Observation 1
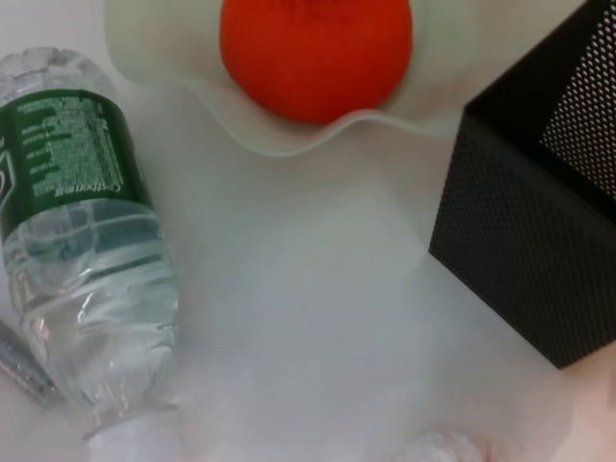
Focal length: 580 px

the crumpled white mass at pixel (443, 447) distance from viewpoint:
0.226m
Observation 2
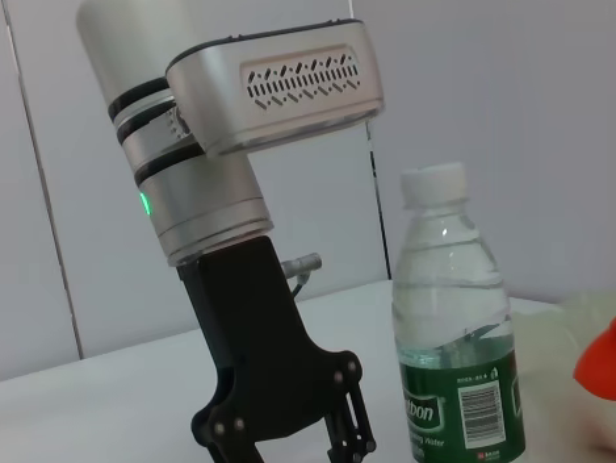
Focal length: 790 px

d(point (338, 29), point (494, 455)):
0.214m
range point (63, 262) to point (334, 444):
0.547m
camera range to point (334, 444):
0.401m
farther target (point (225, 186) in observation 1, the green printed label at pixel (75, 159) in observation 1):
point (225, 186) in observation 1
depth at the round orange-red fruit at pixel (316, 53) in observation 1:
0.243m
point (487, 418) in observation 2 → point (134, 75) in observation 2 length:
0.232m
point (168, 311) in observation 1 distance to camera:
0.223m
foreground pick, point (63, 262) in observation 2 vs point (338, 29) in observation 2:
point (338, 29) in observation 2
